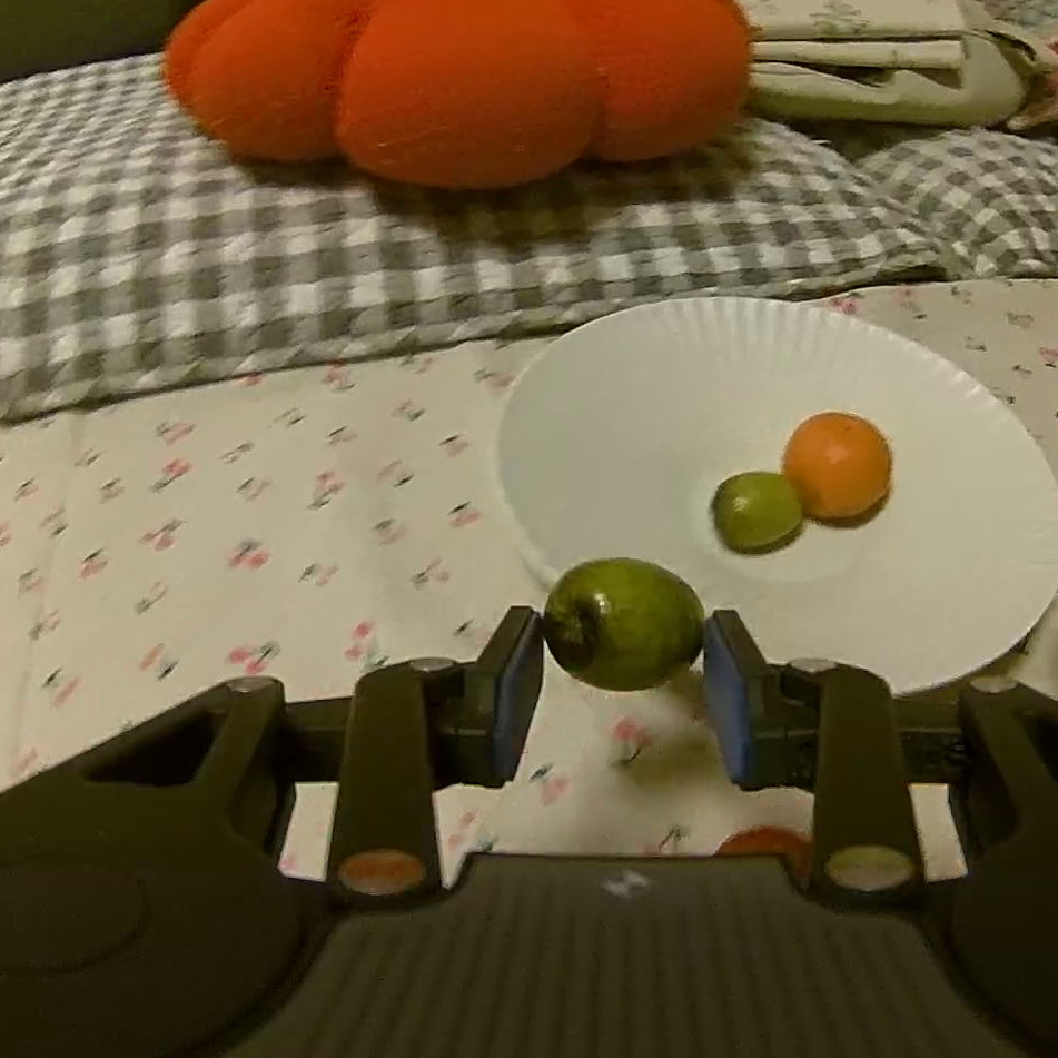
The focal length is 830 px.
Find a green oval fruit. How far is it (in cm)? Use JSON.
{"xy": [620, 621], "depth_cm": 14.1}
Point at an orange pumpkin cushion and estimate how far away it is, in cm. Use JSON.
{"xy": [471, 73], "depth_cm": 35.2}
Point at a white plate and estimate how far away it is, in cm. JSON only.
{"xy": [638, 411], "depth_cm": 33.6}
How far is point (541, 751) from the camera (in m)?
0.235
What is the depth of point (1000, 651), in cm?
22.3
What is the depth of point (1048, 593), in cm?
24.4
